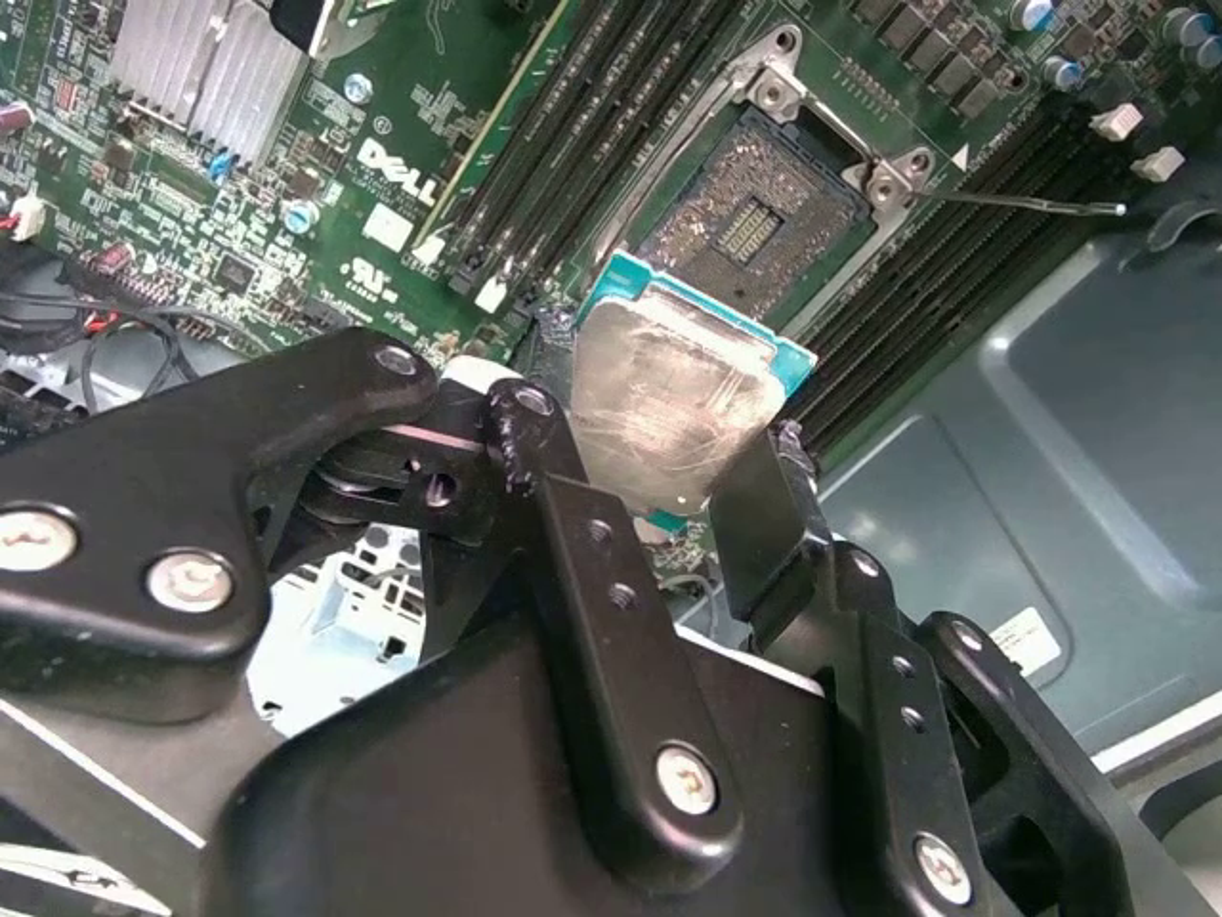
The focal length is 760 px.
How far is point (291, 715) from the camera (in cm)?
26.3
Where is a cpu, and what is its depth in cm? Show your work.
Position in the image: (673, 390)
Endpoints: (573, 347), (745, 443)
Span in pixels = √((745 - 573)² + (443 - 347)²) = 197 px
Physical span ≈ 3.9 cm
Depth = focal length × physical span / span in pixels = 760 × 3.9 / 197 = 15.0 cm
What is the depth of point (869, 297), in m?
0.252
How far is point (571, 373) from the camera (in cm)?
14.2
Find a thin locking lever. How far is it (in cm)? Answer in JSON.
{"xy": [1032, 199], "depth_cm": 23.4}
